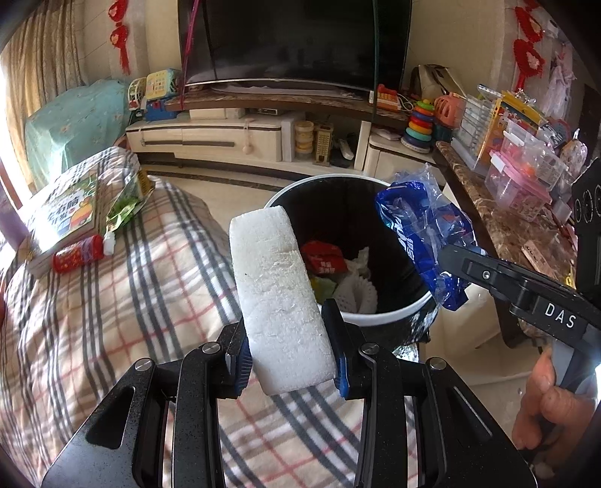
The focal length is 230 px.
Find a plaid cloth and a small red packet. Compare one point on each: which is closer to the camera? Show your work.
Plaid cloth: pixel (284, 446), depth ~ 11.7 cm
Small red packet: pixel (324, 258), depth ~ 30.8 cm
Compare the depths: 11.7 < 30.8
Answer: plaid cloth
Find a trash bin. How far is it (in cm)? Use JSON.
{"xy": [332, 209], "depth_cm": 31.4}
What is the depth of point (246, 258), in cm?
9.2
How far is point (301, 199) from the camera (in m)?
0.283
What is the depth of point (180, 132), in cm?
108.1
